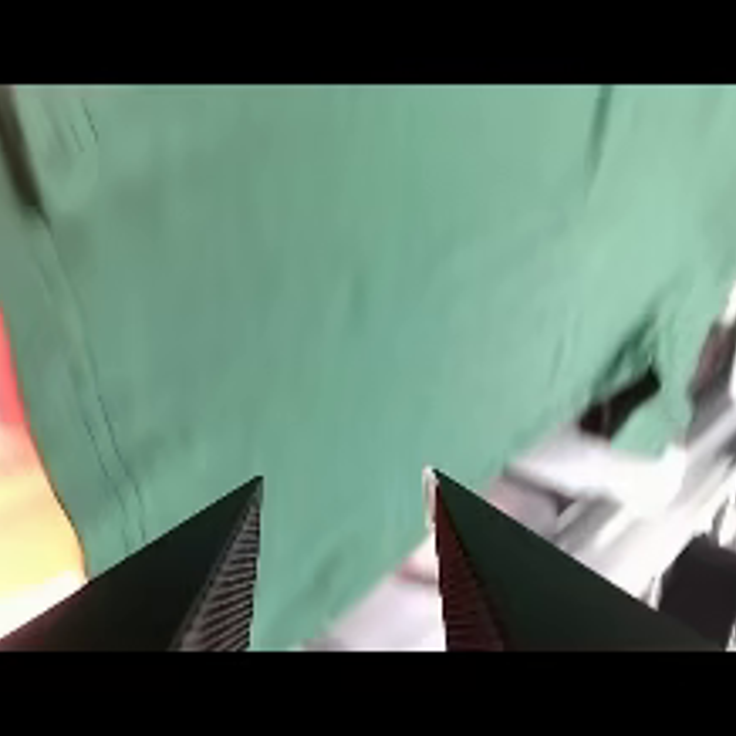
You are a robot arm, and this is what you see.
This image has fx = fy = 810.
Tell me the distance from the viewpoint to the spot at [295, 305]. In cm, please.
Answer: 32.0 cm
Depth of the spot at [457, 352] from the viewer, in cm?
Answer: 42.2 cm
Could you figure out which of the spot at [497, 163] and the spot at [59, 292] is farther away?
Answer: the spot at [497, 163]
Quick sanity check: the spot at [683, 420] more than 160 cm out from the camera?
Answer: no
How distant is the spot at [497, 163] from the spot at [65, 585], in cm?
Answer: 26.9 cm
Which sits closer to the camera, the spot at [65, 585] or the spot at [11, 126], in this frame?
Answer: the spot at [11, 126]
